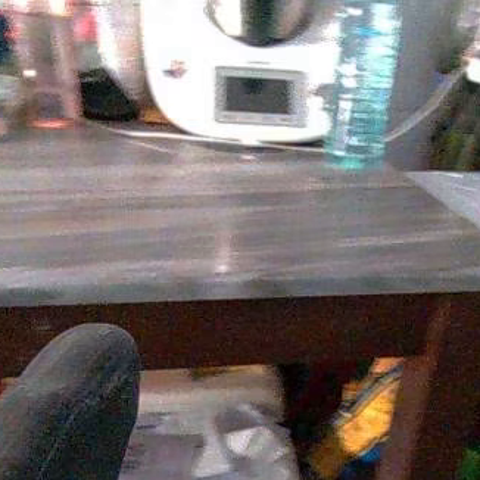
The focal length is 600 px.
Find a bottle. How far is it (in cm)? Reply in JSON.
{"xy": [368, 13], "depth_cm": 65.0}
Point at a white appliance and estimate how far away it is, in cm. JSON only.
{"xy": [221, 87], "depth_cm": 76.2}
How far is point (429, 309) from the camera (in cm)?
50.2
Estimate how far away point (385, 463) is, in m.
0.651
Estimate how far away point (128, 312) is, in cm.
42.1
